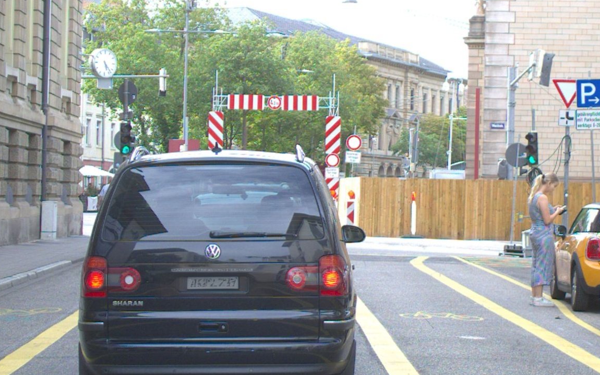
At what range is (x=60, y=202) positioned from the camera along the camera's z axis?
45.7m

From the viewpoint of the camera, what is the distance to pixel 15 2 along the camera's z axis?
3944cm

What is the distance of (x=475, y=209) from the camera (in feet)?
194

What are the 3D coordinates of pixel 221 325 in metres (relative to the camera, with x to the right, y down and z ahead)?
(-0.46, 0.81, 10.56)

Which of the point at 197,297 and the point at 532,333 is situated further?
the point at 532,333

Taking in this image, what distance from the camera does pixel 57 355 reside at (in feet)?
52.3

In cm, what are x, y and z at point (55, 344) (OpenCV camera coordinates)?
(-233, 149, 1704)

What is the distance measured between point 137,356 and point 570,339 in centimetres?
878

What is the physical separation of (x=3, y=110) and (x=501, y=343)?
21.8 metres

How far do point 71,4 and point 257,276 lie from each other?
37.4 metres

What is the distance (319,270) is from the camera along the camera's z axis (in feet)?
34.9

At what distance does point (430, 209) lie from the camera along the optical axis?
2329 inches

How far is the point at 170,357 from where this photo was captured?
1053 cm

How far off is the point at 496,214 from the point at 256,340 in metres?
48.8

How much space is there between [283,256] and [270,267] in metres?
0.11

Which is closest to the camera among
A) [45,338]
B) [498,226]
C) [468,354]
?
[468,354]

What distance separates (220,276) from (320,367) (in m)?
0.79

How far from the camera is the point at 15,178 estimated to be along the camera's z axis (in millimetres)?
39399

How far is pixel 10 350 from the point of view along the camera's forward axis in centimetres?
1639

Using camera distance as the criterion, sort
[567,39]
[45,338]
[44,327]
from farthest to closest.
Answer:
[567,39], [44,327], [45,338]

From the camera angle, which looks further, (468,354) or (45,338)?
(45,338)

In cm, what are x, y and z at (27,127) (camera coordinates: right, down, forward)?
(-646, -141, 4233)

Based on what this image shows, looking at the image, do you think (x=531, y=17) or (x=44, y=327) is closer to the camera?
(x=44, y=327)
